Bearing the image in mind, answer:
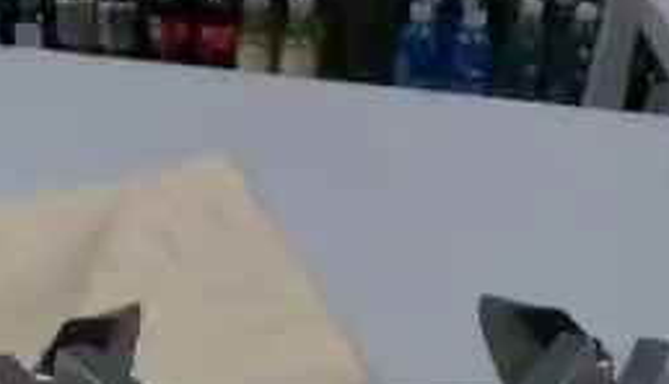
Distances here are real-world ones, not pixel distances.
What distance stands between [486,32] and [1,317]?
1.063 m

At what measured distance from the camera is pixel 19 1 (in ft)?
4.306

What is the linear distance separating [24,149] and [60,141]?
1.9cm

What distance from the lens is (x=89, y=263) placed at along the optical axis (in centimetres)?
36.5

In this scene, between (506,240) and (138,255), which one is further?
(506,240)

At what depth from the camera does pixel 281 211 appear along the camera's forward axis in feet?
1.352

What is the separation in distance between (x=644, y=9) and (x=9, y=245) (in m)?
0.610

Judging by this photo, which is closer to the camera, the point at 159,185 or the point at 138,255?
the point at 138,255

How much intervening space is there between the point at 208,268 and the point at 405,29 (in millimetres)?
959

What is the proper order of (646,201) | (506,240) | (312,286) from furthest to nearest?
(646,201) > (506,240) > (312,286)

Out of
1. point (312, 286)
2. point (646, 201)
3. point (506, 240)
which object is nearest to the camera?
point (312, 286)

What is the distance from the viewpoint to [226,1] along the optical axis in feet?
4.199

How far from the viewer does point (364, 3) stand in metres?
1.192

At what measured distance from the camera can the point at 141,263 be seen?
1.209 ft

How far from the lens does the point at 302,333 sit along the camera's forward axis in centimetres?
34.2

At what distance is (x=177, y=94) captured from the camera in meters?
0.505

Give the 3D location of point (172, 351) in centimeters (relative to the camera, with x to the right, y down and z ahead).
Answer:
(-6.2, 6.0, 32.6)

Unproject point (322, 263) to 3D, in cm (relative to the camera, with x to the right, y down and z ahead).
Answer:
(-0.6, 3.1, 38.1)

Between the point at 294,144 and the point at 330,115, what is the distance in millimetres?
40

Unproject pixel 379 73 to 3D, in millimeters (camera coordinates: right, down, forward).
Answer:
(64, -174, 1264)

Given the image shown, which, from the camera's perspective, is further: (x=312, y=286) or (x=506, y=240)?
(x=506, y=240)

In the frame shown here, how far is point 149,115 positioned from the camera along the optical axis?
0.480m

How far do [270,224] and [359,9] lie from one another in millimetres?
843
